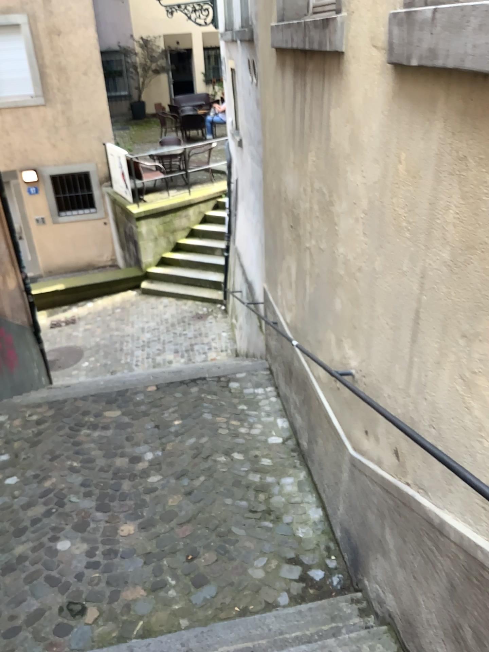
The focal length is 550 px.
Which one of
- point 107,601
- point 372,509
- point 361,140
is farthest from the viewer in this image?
point 107,601

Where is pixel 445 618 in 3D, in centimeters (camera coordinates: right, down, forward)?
(65, 96, 174)

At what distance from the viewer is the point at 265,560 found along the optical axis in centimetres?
307

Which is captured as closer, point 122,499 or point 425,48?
point 425,48

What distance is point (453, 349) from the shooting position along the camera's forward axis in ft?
5.16

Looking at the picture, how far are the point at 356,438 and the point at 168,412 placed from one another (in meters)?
2.20

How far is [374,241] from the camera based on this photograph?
2100 mm

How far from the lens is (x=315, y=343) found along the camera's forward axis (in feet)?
10.4

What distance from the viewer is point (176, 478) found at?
373 centimetres

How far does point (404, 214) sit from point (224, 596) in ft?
7.20

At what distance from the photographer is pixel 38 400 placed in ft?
15.6

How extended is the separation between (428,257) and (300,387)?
2.11 metres

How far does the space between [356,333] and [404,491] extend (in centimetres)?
71

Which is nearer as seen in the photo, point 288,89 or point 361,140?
point 361,140

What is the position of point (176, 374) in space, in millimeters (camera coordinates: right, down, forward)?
(-613, 503, 4949)

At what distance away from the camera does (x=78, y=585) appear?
2.98 meters

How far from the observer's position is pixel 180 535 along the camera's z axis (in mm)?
3281

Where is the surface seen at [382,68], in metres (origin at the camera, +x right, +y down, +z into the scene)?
(0.46, -0.83, 1.82)

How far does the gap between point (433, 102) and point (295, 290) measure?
2.12 metres

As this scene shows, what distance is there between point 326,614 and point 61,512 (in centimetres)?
179

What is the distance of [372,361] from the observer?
7.52ft

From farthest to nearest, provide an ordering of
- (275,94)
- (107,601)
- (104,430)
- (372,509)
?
(104,430), (275,94), (107,601), (372,509)

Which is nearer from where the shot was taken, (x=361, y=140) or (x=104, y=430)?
(x=361, y=140)
